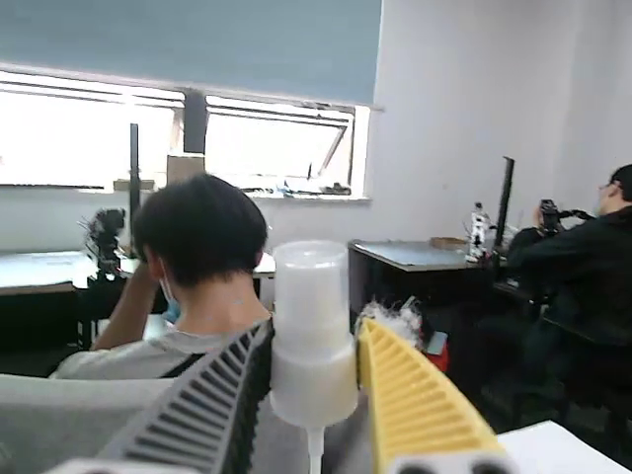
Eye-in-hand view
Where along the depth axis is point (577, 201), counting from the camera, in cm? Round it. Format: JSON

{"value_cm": 342}

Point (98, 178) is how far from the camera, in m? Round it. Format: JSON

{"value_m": 2.58}

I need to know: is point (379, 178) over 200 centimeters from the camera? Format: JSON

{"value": true}

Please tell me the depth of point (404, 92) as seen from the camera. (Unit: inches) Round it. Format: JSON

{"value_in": 121}

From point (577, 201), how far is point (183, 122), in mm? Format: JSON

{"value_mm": 2917}

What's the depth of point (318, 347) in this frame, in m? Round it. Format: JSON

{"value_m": 0.11}

